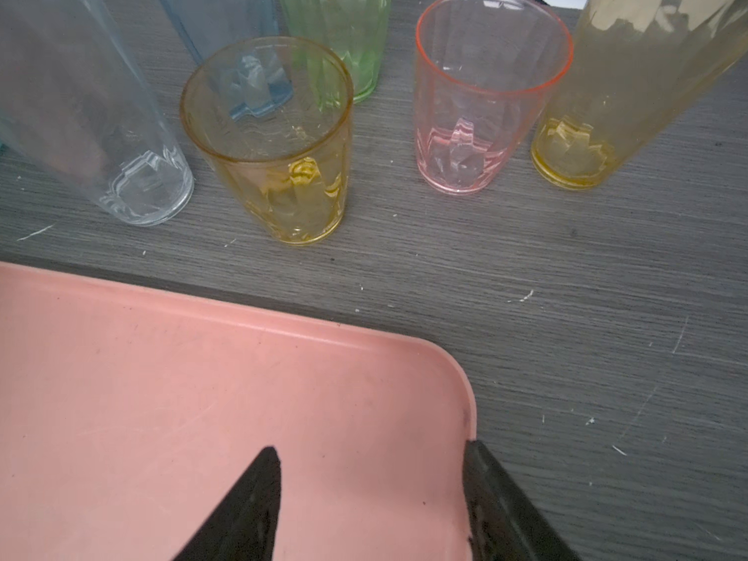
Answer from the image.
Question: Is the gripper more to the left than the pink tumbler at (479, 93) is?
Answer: Yes.

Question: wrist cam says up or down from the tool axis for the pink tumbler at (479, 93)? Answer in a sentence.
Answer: Camera frame says up.

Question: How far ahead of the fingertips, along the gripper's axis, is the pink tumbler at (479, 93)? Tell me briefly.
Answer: About 122mm.

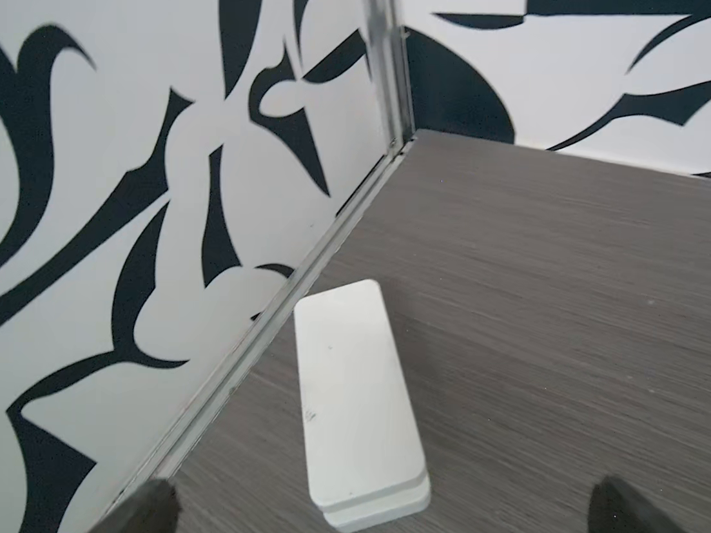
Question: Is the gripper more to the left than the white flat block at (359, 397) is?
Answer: No.

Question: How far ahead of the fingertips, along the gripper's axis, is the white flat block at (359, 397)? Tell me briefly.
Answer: About 144mm.

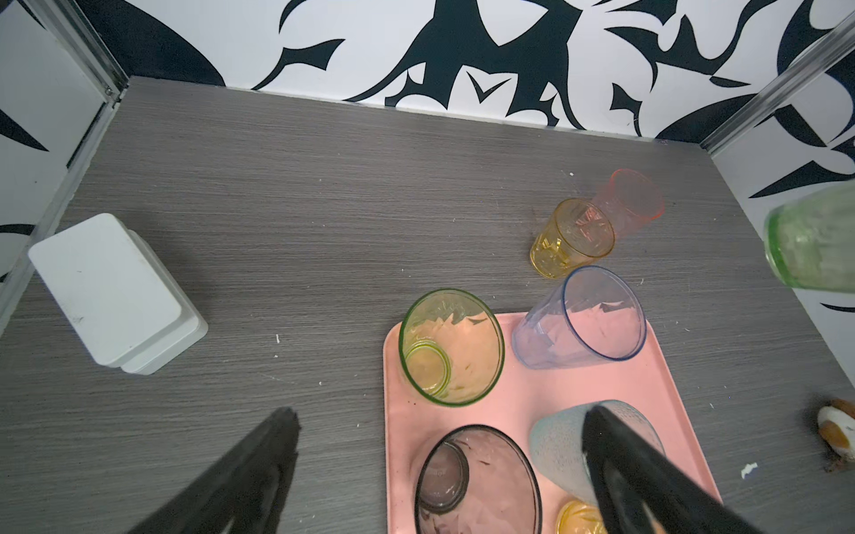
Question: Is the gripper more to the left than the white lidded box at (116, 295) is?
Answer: No.

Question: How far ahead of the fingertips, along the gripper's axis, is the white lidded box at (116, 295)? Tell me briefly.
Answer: About 168mm.

